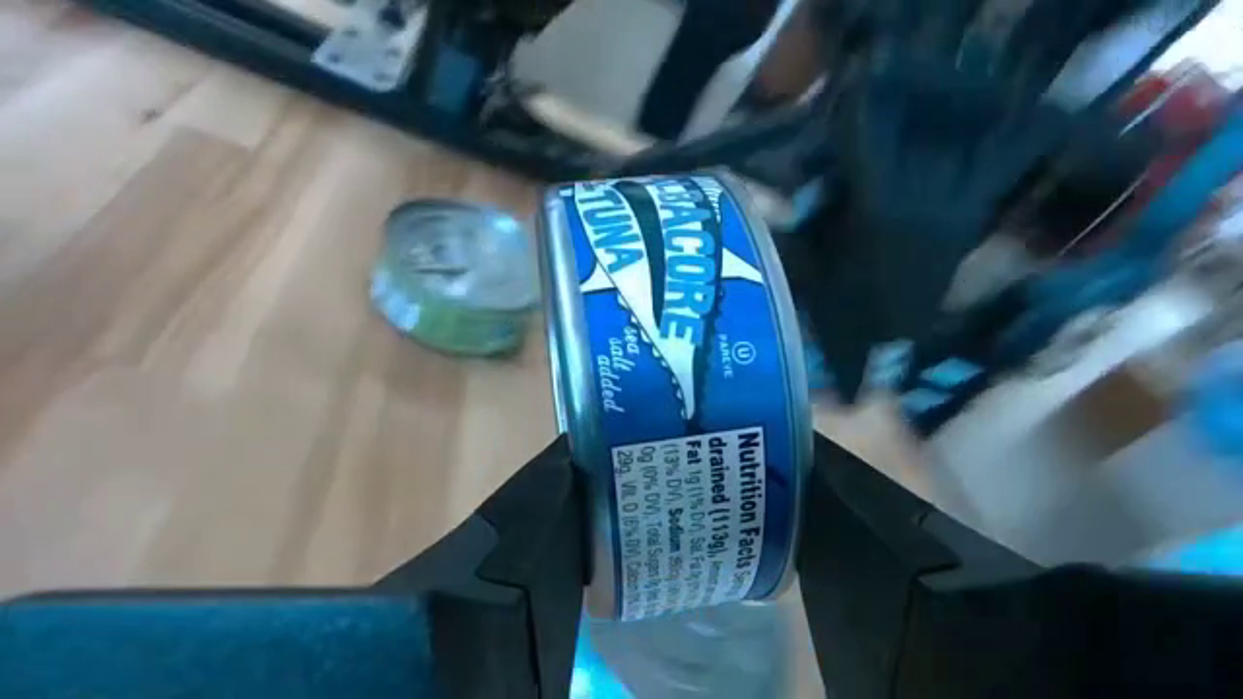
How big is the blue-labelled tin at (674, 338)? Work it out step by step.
True size ≈ 7.1 cm
Endpoints: (653, 175), (710, 604)
Size in pixels = √((710 − 653)² + (604 − 175)²) = 433 px
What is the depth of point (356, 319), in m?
0.289
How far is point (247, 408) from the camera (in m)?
0.231
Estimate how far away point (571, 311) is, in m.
0.090
